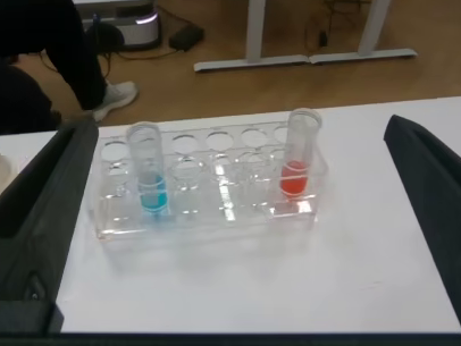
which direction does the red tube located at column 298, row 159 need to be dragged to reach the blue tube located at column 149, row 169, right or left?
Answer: left
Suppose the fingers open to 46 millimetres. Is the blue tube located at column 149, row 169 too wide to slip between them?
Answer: no
